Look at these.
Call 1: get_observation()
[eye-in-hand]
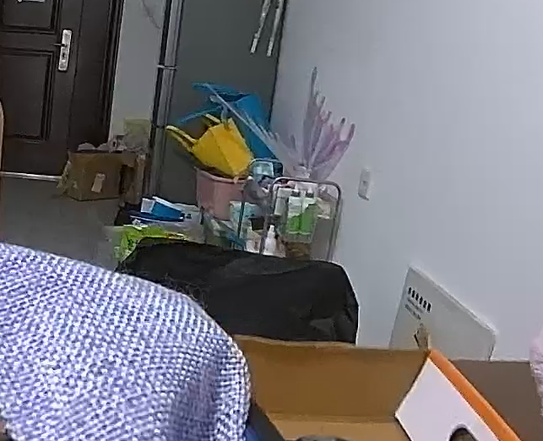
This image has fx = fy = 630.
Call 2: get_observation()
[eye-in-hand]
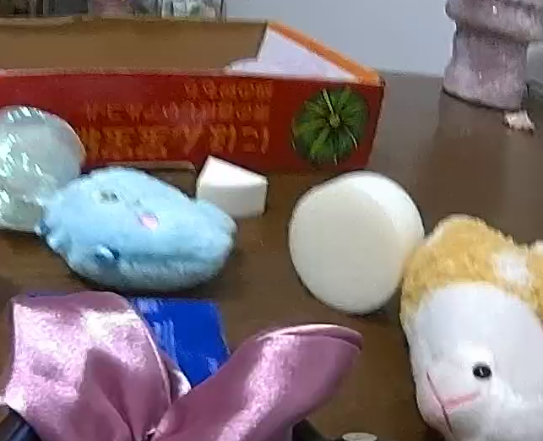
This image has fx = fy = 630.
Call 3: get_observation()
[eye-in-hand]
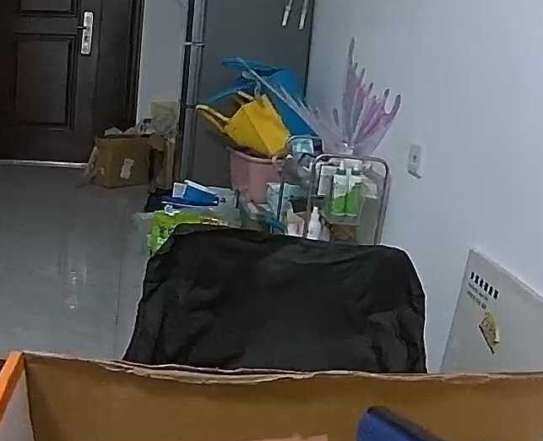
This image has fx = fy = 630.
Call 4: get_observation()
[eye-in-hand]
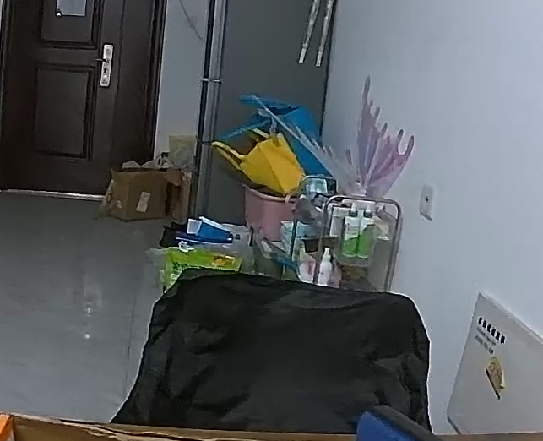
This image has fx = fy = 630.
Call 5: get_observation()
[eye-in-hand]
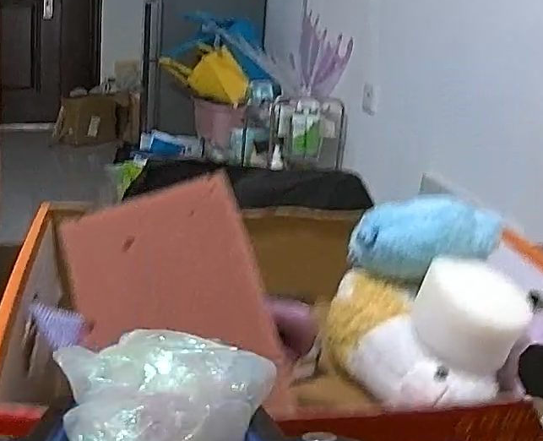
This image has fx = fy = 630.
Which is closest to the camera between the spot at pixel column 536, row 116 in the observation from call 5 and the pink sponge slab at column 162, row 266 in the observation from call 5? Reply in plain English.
The nearer one is the pink sponge slab at column 162, row 266 in the observation from call 5.
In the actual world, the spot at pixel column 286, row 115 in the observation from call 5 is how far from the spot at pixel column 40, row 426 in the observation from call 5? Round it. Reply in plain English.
They're about 6 feet apart.
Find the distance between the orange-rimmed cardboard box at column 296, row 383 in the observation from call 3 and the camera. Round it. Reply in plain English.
Estimated at 1 foot.
